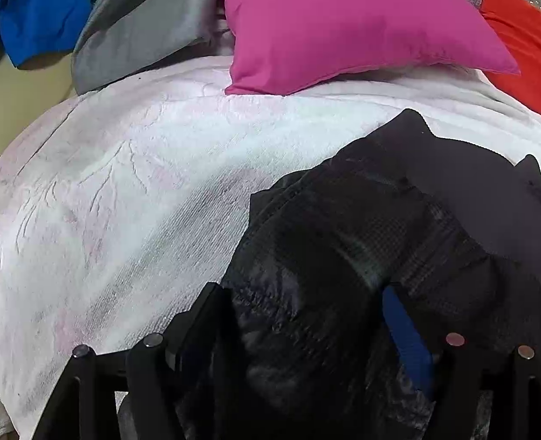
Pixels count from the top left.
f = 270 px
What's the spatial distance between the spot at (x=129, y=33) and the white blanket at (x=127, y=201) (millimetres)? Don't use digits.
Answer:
Three hundred twenty-six millimetres
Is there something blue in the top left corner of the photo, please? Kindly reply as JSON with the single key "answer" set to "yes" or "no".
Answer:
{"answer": "yes"}
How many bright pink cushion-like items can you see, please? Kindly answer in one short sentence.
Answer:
There is one bright pink cushion-like item.
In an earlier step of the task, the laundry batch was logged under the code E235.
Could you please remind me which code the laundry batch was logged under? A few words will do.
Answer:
Code E235
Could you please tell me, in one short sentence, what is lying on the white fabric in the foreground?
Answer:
A crumpled black piece of clothing or cloth is lying on it.
